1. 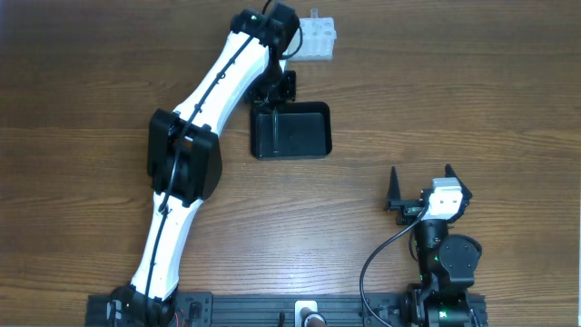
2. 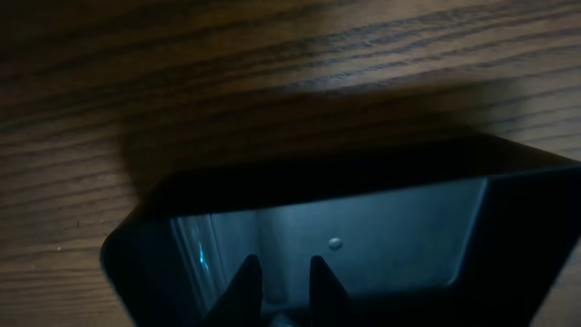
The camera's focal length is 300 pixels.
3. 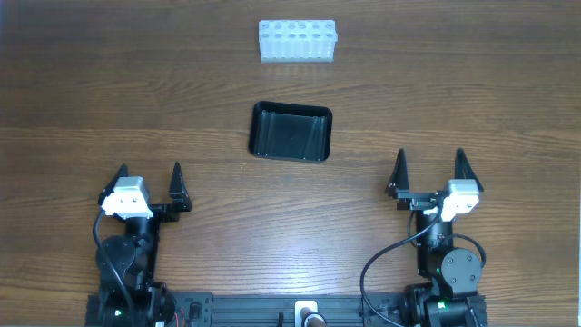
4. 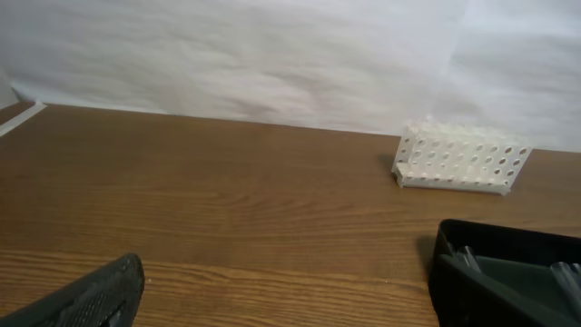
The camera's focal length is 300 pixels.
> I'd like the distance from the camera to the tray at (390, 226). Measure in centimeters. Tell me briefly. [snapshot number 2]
About 15.9 cm.
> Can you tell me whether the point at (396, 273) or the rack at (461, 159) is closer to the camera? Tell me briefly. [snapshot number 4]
The point at (396, 273) is nearer.
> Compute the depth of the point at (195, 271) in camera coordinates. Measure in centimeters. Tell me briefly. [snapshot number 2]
It's about 15.2 cm away.
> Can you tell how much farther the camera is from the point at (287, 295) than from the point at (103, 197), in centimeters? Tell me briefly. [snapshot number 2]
That's about 3.9 cm.
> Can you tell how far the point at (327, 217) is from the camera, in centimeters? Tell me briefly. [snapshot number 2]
About 15.1 cm from the camera.
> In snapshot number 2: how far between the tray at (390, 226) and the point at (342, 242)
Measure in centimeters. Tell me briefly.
I get 2.7 cm.
